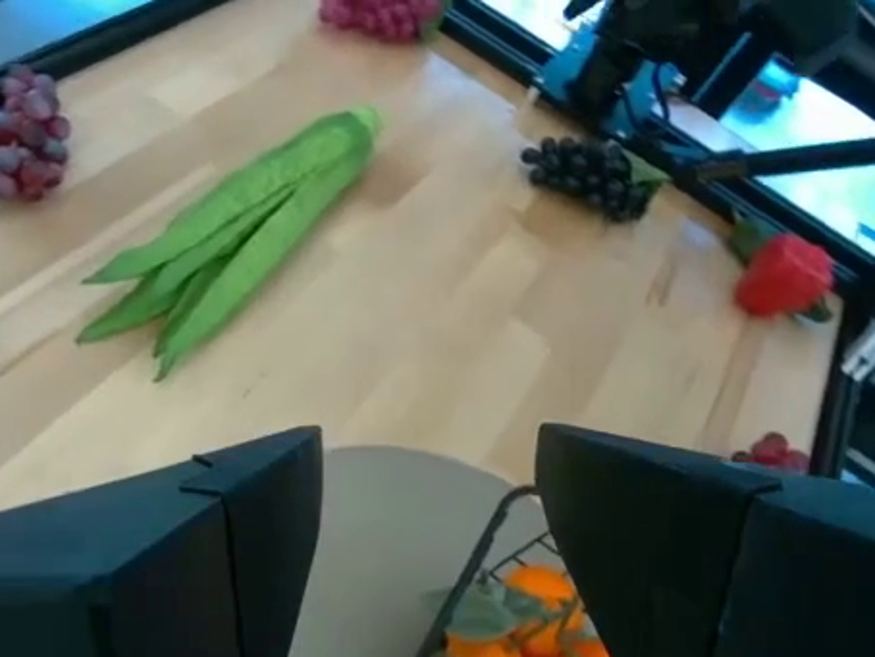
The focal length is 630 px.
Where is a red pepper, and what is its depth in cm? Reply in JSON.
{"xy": [789, 278], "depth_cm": 59.1}
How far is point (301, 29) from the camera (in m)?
0.67
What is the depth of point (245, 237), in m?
0.46
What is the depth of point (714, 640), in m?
0.07
